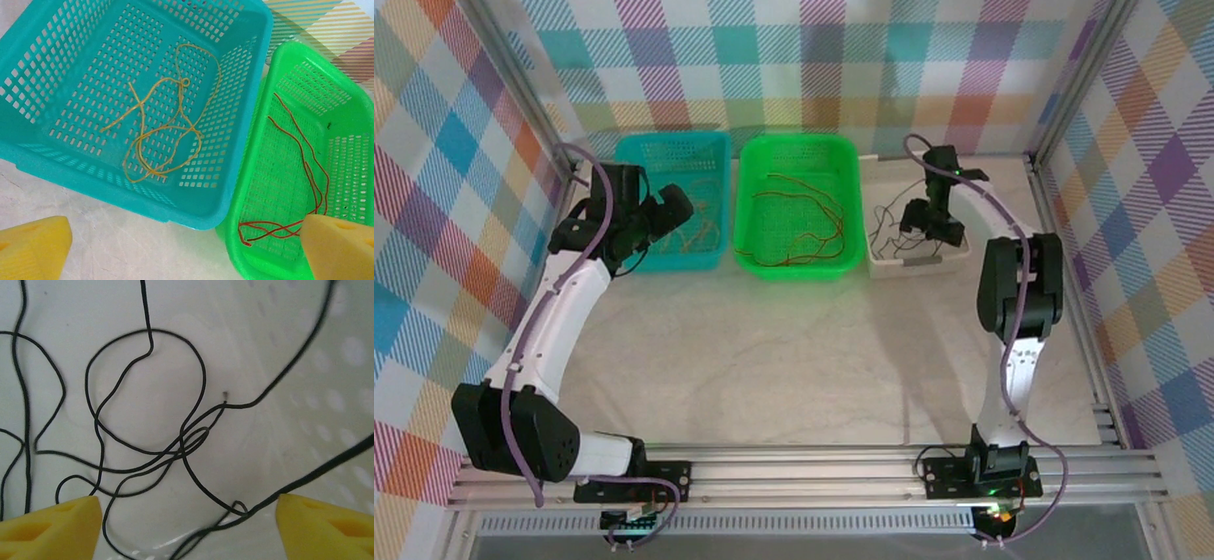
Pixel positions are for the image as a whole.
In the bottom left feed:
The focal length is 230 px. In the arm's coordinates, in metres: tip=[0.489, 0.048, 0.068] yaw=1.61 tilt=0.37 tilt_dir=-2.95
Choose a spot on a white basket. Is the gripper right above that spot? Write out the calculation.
White basket: at (327, 367)
Where the gripper would land: (192, 471)
Error right in the picture ≈ 0.077 m
Error up in the picture ≈ 0.061 m
Picture right, in the arm's axes = (cos(yaw), sin(yaw)) = (cos(1.61), sin(1.61)) = (-0.039, 0.999)
Picture up, in the arm's axes = (-sin(yaw), cos(yaw)) = (-0.999, -0.039)
Move = error right * picture right + error up * picture up = 0.077 * (-0.039, 0.999) + 0.061 * (-0.999, -0.039) = (-0.064, 0.075) m
Target = tip + move = (0.489, 0.048) + (-0.064, 0.075) = (0.425, 0.123) m
Length of the move = sqrt((-0.064)^2 + 0.075^2) = 0.099 m
Lined up (within 0.02 m)? 0.099 >= 0.02, so no
